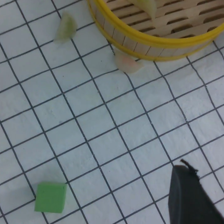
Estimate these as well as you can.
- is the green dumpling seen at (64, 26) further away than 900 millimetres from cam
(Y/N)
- N
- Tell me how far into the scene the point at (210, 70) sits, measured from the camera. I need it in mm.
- 434 millimetres
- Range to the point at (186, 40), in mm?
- 368 millimetres
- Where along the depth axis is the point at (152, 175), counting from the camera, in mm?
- 402 millimetres
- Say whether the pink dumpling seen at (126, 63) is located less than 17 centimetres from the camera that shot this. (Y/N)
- N
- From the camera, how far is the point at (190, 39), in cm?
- 36.9 centimetres
